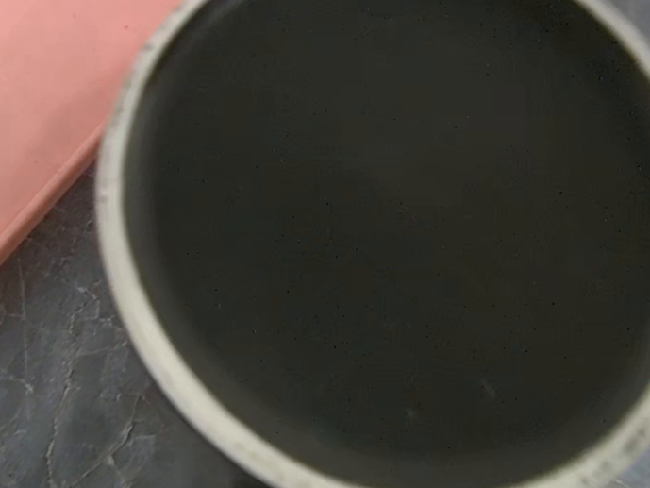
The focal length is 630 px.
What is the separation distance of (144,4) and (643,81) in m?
0.157

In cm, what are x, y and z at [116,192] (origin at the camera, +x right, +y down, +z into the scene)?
(-2.7, -0.6, 8.0)

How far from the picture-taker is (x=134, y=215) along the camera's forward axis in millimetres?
79

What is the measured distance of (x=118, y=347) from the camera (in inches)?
6.53

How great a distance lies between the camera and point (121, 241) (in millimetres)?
77

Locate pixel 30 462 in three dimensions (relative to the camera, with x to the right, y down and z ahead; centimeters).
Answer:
(-7.5, 5.2, 15.4)

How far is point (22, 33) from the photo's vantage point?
19.0 centimetres

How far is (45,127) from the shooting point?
181mm

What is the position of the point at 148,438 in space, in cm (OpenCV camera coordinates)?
(-4.6, 4.7, 15.9)

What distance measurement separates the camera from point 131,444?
0.158 metres

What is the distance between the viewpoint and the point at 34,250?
0.172 metres

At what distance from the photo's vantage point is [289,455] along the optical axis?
0.227 ft

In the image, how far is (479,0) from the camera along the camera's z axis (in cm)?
9.4
